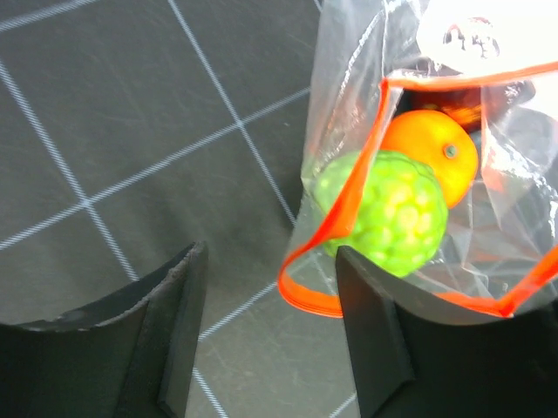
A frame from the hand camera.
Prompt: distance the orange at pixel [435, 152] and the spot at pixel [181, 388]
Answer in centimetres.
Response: About 19.6 centimetres

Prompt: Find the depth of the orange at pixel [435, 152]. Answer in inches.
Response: About 8.6 inches

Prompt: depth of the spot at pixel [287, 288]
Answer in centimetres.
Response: About 24.0 centimetres

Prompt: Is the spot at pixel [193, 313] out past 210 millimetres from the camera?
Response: No

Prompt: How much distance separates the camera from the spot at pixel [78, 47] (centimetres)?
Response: About 20.3 centimetres

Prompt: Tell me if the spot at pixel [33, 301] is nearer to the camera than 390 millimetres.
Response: Yes

